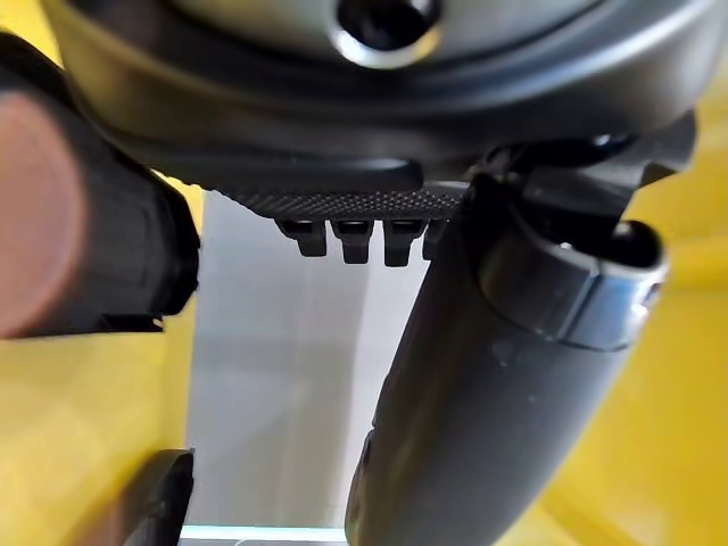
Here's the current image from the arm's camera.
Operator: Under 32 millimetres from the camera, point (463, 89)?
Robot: nope
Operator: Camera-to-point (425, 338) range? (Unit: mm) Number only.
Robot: 62
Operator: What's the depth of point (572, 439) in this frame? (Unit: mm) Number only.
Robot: 61
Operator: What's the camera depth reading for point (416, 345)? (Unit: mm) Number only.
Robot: 65
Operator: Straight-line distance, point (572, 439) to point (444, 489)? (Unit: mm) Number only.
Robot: 27
